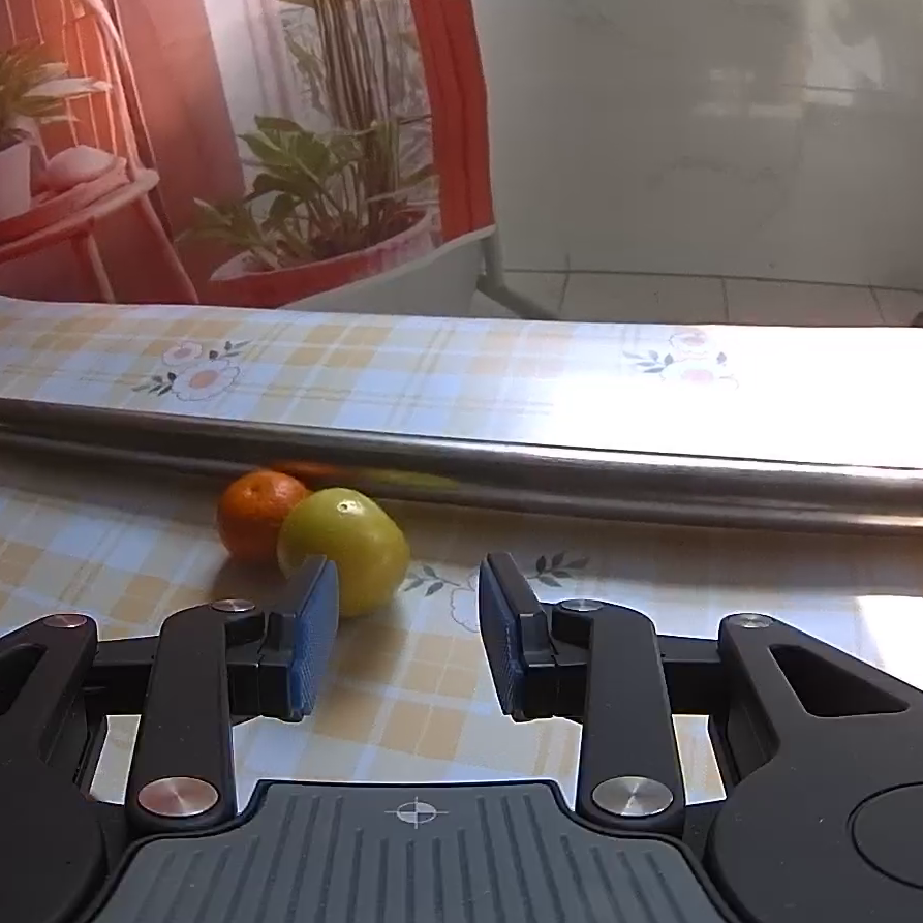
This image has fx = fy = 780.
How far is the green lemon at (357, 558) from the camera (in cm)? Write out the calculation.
True size: about 4.6 cm
Opposite edges: (292, 510), (396, 588)
Size in pixels = sqrt((396 - 292)^2 + (588 - 510)^2) = 130 px
Depth = focal length * true size / size in pixels = 780 * 4.6 / 130 = 27.6 cm
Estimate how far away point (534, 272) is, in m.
1.450
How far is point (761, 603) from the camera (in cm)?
25.5
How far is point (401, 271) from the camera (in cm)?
115.8
